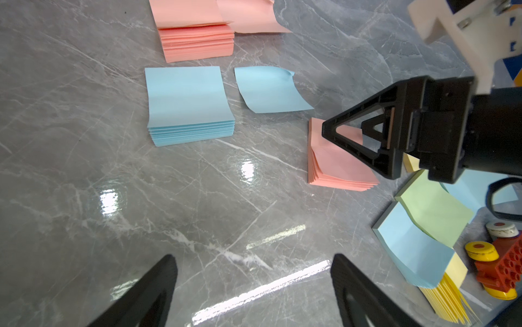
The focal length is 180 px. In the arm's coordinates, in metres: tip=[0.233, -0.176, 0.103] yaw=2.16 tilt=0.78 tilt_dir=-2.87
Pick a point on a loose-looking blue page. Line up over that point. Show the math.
Loose-looking blue page: pixel (468, 190)
Spot straight below the gripper: (228, 240)
Error right in the picture ≈ 0.346 m
Error up in the picture ≈ 0.052 m
Picture right, in the arm's axes = (cos(yaw), sin(yaw)) = (cos(2.16), sin(2.16)) = (-0.556, 0.831)
Picture up, in the arm's axes = (-sin(yaw), cos(yaw)) = (-0.831, -0.556)
Move = error right * picture right + error up * picture up = 0.346 * (-0.556, 0.831) + 0.052 * (-0.831, -0.556) = (-0.236, 0.259) m
Target = tip + move = (0.233, -0.176) + (-0.236, 0.259) = (-0.003, 0.083) m
Length of the move = sqrt((-0.236)^2 + 0.259^2) = 0.350 m
Already lined up (within 0.02 m)? 0.350 >= 0.02, so no
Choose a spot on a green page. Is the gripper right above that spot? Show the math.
Green page: pixel (439, 215)
Spot straight below the gripper: (228, 240)
Error right in the picture ≈ 0.274 m
Error up in the picture ≈ 0.020 m
Picture right, in the arm's axes = (cos(yaw), sin(yaw)) = (cos(2.16), sin(2.16)) = (-0.556, 0.831)
Picture up, in the arm's axes = (-sin(yaw), cos(yaw)) = (-0.831, -0.556)
Move = error right * picture right + error up * picture up = 0.274 * (-0.556, 0.831) + 0.020 * (-0.831, -0.556) = (-0.169, 0.217) m
Target = tip + move = (0.233, -0.176) + (-0.169, 0.217) = (0.064, 0.041) m
Length of the move = sqrt((-0.169)^2 + 0.217^2) = 0.275 m
Lined up (within 0.02 m)? 0.275 >= 0.02, so no
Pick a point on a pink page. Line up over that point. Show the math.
Pink page: pixel (173, 12)
Spot straight below the gripper: (228, 240)
Error right in the picture ≈ -0.072 m
Error up in the picture ≈ 0.229 m
Picture right, in the arm's axes = (cos(yaw), sin(yaw)) = (cos(2.16), sin(2.16)) = (-0.556, 0.831)
Picture up, in the arm's axes = (-sin(yaw), cos(yaw)) = (-0.831, -0.556)
Move = error right * picture right + error up * picture up = -0.072 * (-0.556, 0.831) + 0.229 * (-0.831, -0.556) = (-0.150, -0.187) m
Target = tip + move = (0.233, -0.176) + (-0.150, -0.187) = (0.083, -0.363) m
Length of the move = sqrt((-0.150)^2 + (-0.187)^2) = 0.240 m
Already lined up (within 0.02 m)? 0.240 >= 0.02, so no
